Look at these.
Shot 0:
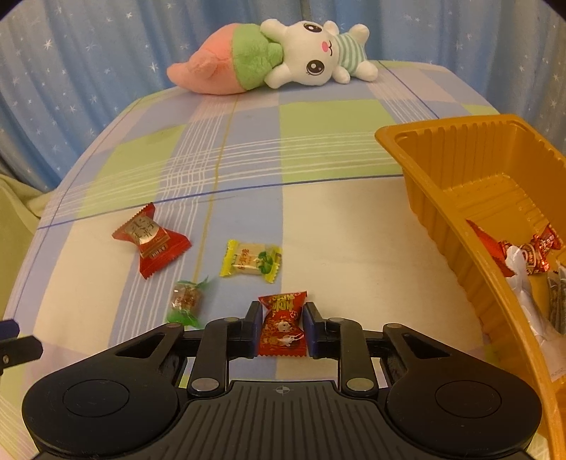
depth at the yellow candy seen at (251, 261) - 19.5cm
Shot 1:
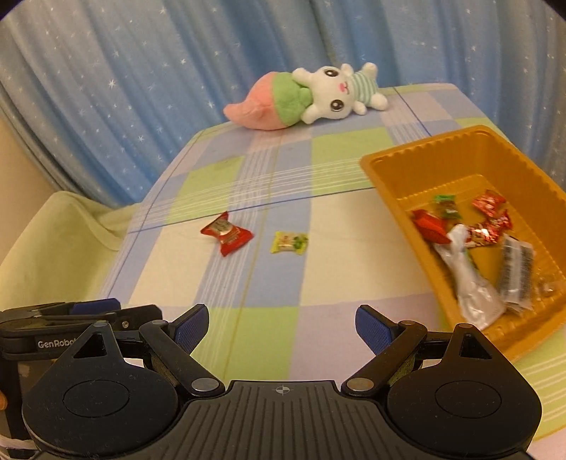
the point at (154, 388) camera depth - 5.1cm
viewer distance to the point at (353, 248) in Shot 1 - 30.4cm
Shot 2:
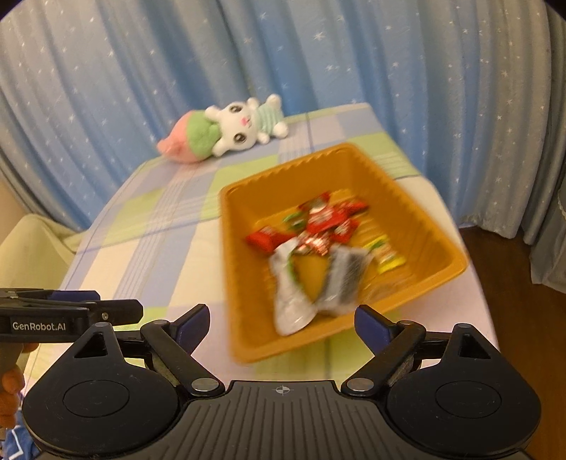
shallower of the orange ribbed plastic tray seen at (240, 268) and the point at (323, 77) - the orange ribbed plastic tray seen at (240, 268)
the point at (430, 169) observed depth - 87.4cm
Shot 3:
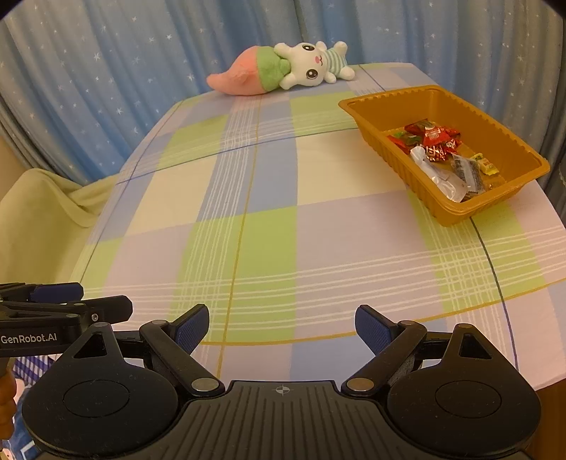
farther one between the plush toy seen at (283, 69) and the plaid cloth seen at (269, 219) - the plush toy
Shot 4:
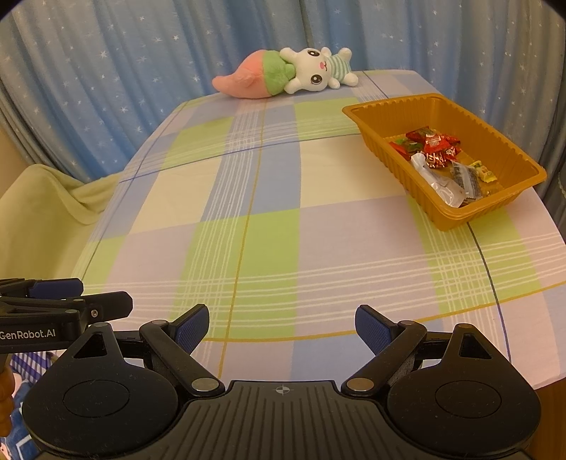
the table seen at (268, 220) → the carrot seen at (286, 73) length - 43.7cm
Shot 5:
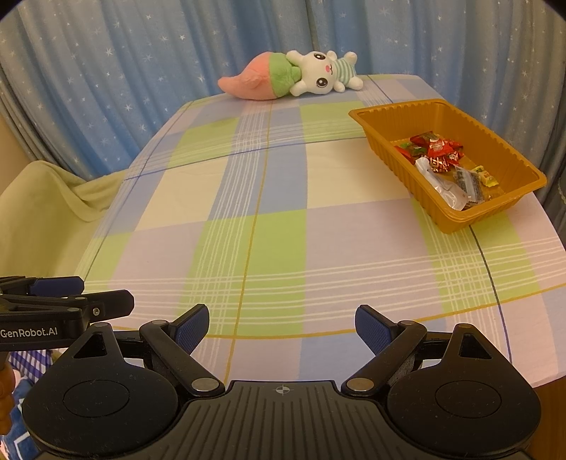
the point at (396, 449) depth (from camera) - 3.6cm
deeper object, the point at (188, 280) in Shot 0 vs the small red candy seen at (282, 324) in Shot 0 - the point at (188, 280) in Shot 0
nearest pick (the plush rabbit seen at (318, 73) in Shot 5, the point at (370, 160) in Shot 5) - the point at (370, 160) in Shot 5
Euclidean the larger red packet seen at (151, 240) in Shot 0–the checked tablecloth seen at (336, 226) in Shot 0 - 15.5cm
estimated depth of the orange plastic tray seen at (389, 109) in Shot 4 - 38.1cm
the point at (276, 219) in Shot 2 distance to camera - 39.8cm
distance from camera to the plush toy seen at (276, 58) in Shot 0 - 34.4cm
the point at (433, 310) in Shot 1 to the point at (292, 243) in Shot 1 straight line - 18.9cm
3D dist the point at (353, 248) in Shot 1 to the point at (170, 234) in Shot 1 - 32.8cm
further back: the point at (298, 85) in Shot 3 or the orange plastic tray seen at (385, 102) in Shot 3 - the point at (298, 85) in Shot 3
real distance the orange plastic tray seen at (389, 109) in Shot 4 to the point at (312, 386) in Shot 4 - 45.3cm
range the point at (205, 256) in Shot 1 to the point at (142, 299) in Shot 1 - 13.0cm
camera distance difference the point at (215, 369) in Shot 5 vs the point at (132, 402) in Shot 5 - 19.7cm
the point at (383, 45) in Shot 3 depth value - 61.5cm
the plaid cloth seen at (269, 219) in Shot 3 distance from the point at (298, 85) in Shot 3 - 46.1cm
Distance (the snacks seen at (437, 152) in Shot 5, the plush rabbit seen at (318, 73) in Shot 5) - 36.9cm
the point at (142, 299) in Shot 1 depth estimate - 37.7cm
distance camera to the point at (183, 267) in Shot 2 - 39.0cm
